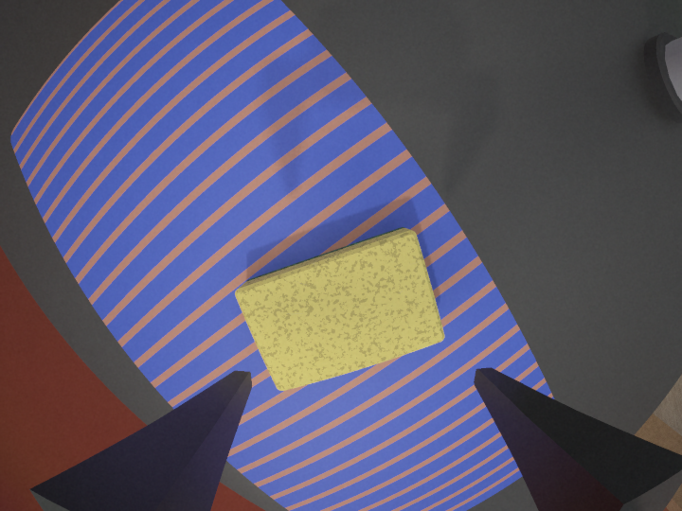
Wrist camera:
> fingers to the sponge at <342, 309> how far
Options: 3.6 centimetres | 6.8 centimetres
6.8 centimetres
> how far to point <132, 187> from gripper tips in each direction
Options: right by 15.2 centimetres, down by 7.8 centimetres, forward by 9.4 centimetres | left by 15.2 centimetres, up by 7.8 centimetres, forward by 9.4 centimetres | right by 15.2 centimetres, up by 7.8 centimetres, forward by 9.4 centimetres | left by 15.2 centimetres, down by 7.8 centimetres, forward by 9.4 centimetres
left by 15.2 centimetres, up by 7.8 centimetres, forward by 9.4 centimetres
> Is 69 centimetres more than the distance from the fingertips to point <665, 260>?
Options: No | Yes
Yes
